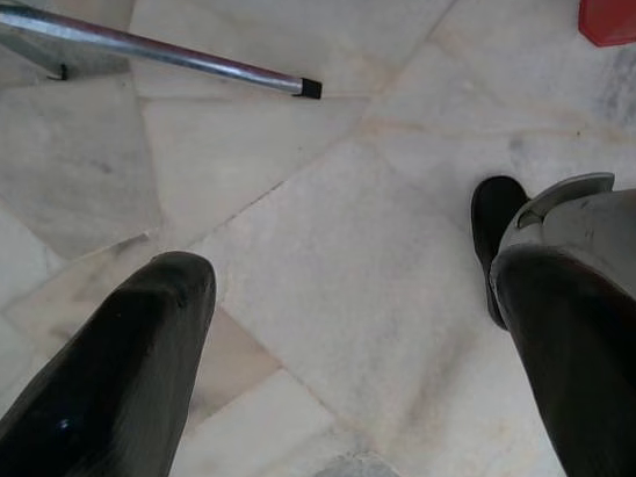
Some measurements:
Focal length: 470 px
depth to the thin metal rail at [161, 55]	0.476 m.
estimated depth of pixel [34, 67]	0.672 m.
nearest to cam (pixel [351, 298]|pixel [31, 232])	Pixel [351, 298].
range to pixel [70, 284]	0.767 m.
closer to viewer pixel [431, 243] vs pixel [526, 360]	Pixel [526, 360].
